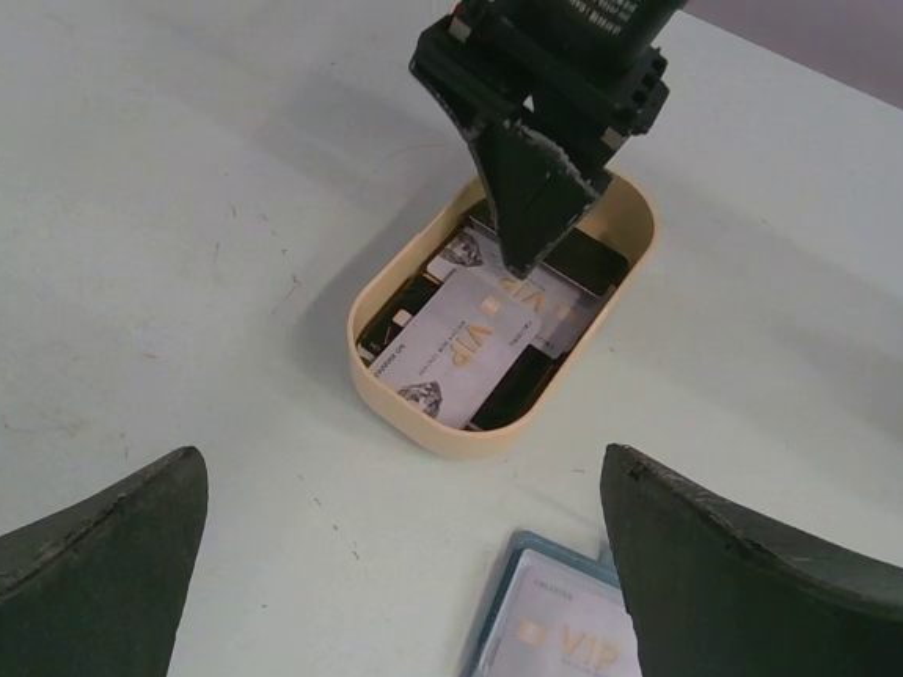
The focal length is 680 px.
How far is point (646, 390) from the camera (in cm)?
36.9
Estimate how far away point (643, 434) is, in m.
0.358
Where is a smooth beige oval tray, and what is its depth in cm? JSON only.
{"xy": [616, 223], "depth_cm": 38.5}
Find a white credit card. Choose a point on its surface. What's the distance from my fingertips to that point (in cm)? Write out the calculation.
Where the fingertips would meet: pixel (403, 460), depth ≈ 14.9 cm
White credit card: pixel (449, 354), depth ≈ 34.1 cm
Ahead = object depth − fingertip depth = 34.1 − 14.9 = 19.2 cm
Right of the fingertips ≈ 2.2 cm
Down from the fingertips ≈ -3.0 cm
Distance = √(ahead² + right² + down²) = √(19.2² + 2.2² + (-3.0)²) = 19.6 cm
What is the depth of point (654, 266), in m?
0.406
